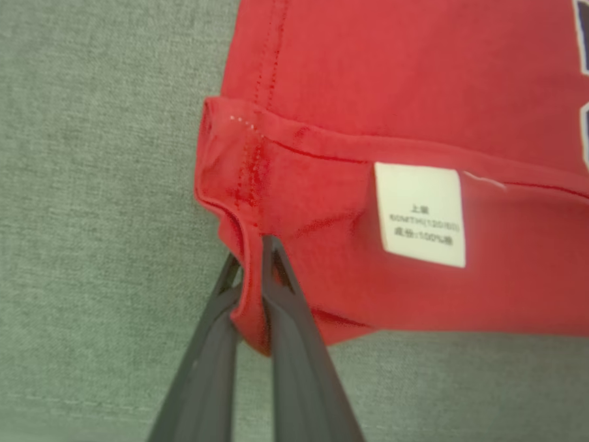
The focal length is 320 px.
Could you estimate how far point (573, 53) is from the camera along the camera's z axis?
0.147 m

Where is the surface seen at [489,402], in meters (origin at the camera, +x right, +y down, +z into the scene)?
(0.078, 0.072, 0.130)

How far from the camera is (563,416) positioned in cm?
14.0

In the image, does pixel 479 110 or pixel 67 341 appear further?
pixel 479 110

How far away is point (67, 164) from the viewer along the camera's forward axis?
0.092 metres

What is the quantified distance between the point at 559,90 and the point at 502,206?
0.201ft

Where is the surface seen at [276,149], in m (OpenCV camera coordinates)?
(-0.006, -0.024, 0.110)

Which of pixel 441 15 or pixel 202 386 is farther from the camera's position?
pixel 441 15

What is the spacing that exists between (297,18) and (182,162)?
69 mm

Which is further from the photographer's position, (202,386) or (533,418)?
(533,418)

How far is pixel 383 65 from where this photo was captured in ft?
0.415

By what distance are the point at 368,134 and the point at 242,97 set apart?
4.7 cm

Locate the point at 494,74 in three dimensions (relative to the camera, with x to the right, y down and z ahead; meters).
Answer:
(0.080, -0.059, 0.138)

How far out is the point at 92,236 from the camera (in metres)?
0.091

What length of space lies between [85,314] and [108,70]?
8.1 centimetres

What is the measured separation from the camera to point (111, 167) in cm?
9.5

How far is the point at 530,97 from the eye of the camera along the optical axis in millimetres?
140

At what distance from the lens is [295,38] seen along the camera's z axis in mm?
118

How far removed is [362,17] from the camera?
126 millimetres

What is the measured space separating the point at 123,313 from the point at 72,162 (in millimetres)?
52

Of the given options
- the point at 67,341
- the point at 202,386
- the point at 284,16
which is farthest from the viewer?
the point at 284,16

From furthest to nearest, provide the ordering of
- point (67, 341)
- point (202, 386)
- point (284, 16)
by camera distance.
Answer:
point (284, 16), point (67, 341), point (202, 386)

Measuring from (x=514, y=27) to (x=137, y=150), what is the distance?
0.158 m
